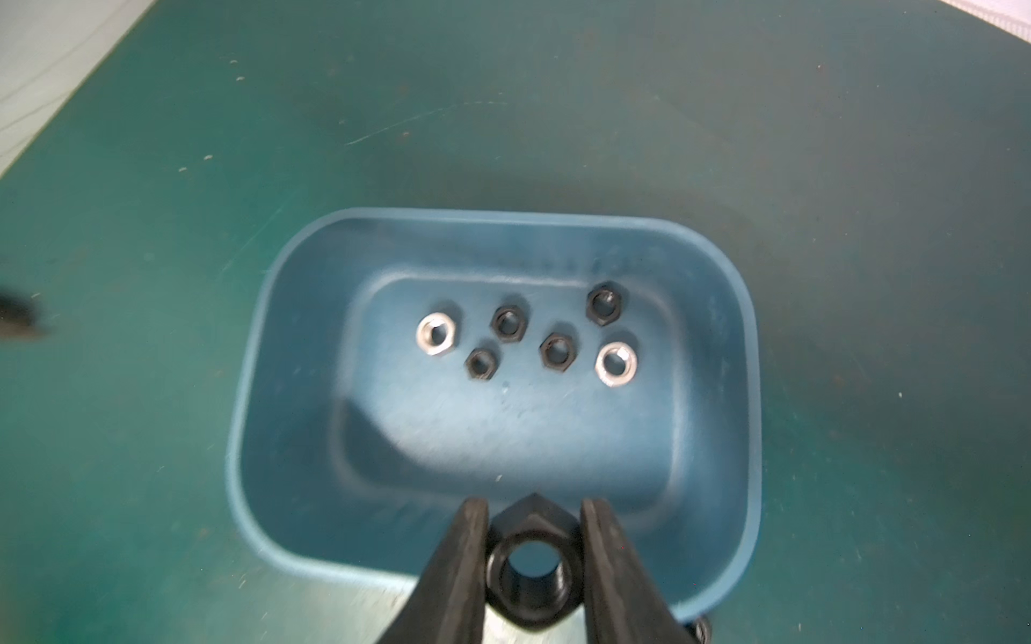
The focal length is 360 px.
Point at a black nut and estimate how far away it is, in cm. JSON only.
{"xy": [603, 300], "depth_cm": 28.0}
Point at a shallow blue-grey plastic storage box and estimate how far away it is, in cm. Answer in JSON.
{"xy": [324, 399], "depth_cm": 26.4}
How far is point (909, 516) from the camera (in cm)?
24.1
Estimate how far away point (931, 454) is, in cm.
24.8
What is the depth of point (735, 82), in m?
0.34
